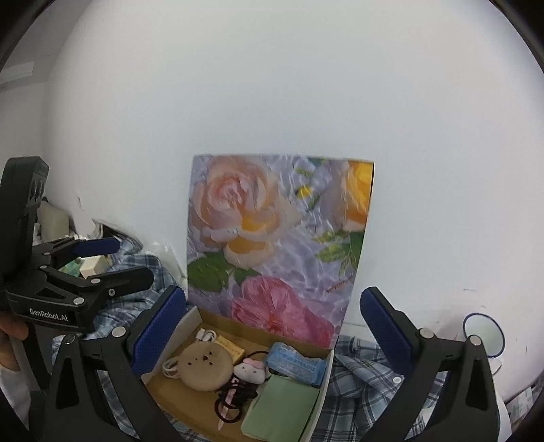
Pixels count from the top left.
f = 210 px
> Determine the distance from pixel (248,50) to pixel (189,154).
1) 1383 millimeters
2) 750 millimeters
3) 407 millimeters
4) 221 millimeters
4
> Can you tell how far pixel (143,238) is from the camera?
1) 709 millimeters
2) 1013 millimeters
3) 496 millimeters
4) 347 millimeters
3
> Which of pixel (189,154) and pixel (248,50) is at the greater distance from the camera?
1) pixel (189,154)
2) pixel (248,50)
1
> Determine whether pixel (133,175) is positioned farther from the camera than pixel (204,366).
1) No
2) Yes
2
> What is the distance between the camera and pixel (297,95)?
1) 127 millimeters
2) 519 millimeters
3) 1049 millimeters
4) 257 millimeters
4
